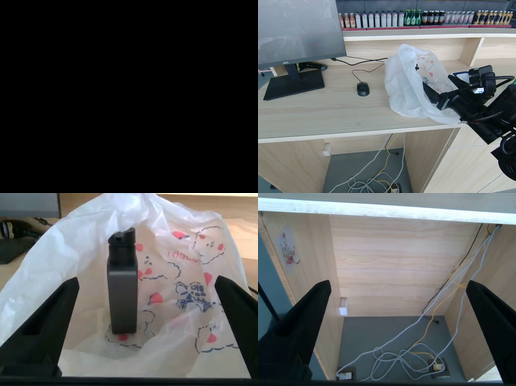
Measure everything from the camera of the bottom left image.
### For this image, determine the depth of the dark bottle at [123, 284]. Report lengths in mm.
200 mm

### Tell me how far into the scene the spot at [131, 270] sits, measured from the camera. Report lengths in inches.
7.6 in

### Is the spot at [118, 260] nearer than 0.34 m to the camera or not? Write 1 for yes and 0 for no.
1

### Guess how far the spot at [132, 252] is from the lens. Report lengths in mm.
195 mm

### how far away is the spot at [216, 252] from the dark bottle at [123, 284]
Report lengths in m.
0.161 m

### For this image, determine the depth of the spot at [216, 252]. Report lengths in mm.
261 mm

